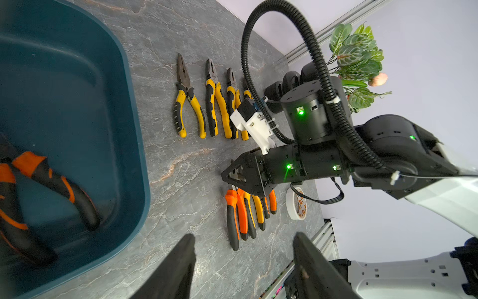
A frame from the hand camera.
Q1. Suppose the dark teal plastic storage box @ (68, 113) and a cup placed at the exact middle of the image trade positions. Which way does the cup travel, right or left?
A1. left

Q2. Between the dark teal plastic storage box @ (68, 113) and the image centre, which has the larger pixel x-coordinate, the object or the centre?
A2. the centre

